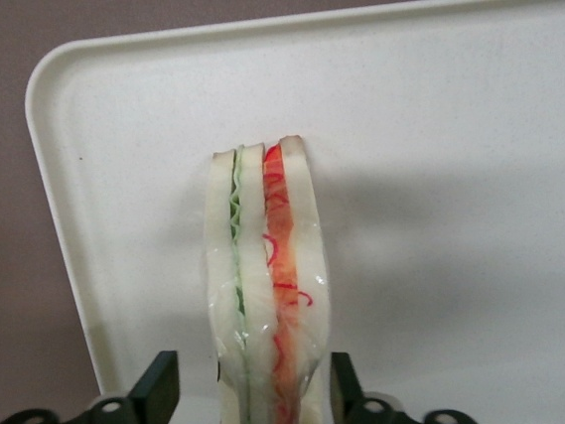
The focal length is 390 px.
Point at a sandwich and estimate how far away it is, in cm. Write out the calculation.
Position in the image: (267, 288)
Edge pixels: (209, 313), (329, 303)
Apparent size = √((329 − 209)² + (313 − 303)²) = 120 px
Physical size ≈ 4.8 cm
Distance = focal length × physical size / apparent size = 390 × 4.8 / 120 = 15.6 cm
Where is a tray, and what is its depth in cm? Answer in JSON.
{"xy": [441, 149], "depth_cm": 19.8}
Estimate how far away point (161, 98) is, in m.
0.193
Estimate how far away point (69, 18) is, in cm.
18.5
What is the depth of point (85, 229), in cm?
21.1
